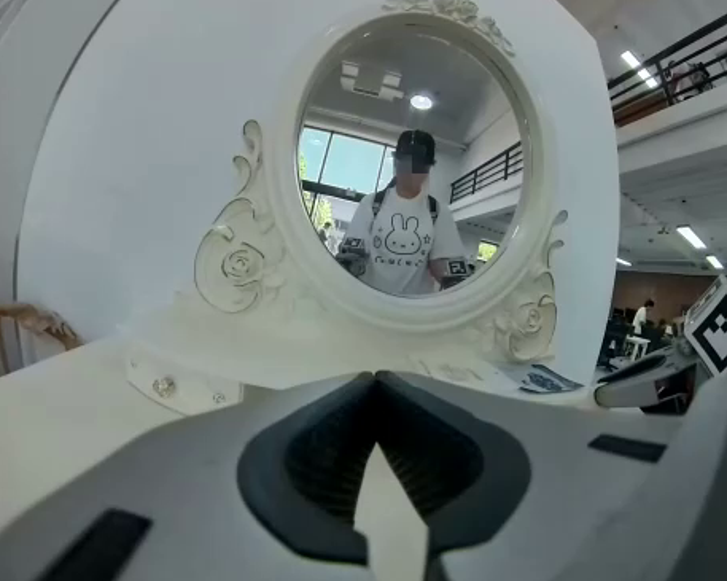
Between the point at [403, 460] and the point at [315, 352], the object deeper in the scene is the point at [315, 352].
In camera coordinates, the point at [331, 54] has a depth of 29 cm.
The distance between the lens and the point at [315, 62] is 28 cm.
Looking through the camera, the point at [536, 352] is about 41 cm away.
